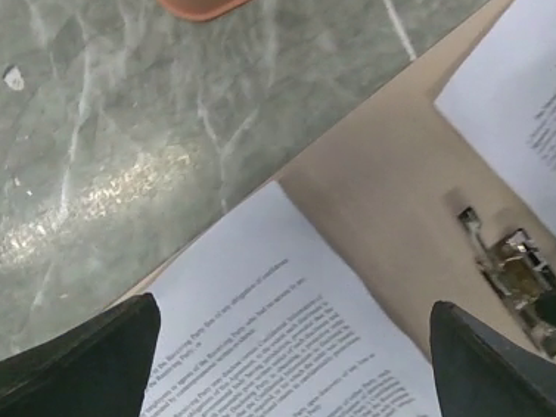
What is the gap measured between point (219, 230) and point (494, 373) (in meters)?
0.21

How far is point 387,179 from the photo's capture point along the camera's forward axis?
298mm

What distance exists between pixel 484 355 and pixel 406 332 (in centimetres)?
21.0

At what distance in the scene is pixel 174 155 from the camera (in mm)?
289

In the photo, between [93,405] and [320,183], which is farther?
[320,183]

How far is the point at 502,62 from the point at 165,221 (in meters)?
0.19

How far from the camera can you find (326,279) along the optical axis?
0.977 feet

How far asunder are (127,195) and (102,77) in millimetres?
57

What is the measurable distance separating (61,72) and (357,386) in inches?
8.52

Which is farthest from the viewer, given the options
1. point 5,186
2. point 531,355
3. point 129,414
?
point 5,186

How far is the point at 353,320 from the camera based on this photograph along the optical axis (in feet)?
0.98

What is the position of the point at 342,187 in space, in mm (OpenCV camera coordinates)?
(34, -10, 296)

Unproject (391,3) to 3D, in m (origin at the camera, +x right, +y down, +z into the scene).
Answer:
(0.057, -0.103, 0.294)

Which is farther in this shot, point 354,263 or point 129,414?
point 354,263

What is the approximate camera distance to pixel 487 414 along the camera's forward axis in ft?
0.32

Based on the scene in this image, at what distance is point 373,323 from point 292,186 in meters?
0.08

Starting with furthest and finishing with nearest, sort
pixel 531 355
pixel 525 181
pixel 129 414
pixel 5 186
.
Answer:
pixel 525 181 > pixel 5 186 > pixel 129 414 > pixel 531 355

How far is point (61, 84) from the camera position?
28.3 centimetres

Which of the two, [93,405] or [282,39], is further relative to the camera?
[282,39]

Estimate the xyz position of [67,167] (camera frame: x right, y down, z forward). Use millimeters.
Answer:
(-101, -19, 285)

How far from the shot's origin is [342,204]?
29.7cm

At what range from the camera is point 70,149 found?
285mm

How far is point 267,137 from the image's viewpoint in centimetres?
29.2
